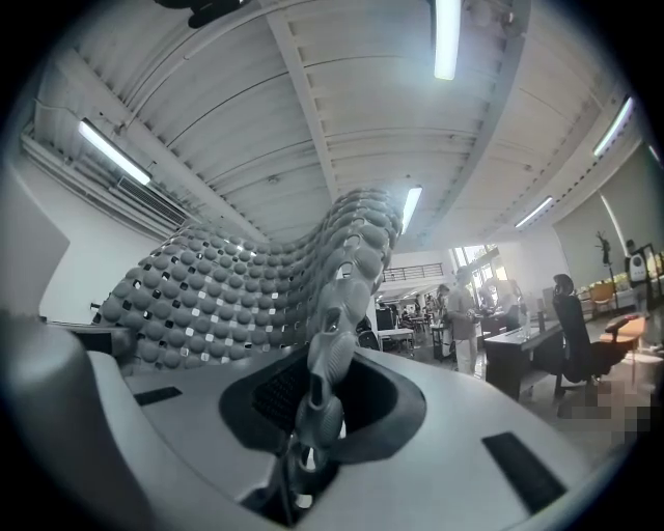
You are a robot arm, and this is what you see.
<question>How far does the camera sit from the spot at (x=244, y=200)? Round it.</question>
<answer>2.0 meters</answer>
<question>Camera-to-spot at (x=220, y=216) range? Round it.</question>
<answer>2.2 meters</answer>
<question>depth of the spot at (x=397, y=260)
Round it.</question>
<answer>3.3 meters</answer>
